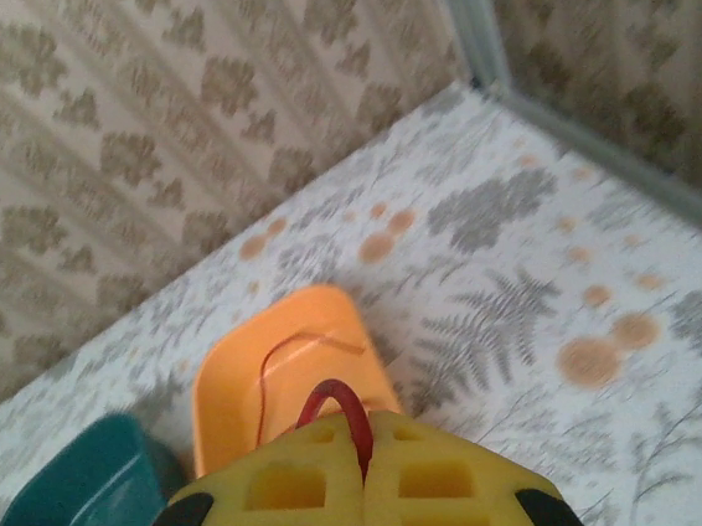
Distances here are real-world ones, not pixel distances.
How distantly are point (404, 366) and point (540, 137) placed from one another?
0.920 ft

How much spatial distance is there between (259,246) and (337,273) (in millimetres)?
139

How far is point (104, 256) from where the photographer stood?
0.612 meters

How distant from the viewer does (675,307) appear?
1.127ft

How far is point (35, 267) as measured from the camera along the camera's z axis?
1.928 feet

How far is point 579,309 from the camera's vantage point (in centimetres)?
37.6

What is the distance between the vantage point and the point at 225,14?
1.639 feet

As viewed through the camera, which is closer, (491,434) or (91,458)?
(491,434)

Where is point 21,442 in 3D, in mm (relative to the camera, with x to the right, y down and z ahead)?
(-404, 220, 597)

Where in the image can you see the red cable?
[356,418]

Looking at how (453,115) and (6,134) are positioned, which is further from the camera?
(453,115)

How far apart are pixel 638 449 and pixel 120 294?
60.7 centimetres

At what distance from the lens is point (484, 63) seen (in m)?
0.614

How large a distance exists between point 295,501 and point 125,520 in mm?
473

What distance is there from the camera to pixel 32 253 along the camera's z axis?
1.890ft

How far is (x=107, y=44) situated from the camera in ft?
1.566

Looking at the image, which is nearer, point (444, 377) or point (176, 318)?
point (444, 377)

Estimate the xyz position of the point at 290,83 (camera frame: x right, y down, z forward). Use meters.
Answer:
(-0.071, -0.212, 0.569)
